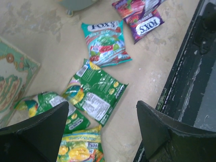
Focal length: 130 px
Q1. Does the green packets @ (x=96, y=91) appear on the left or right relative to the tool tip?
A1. Left

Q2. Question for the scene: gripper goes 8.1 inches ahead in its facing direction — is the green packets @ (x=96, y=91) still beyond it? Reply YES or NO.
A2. NO

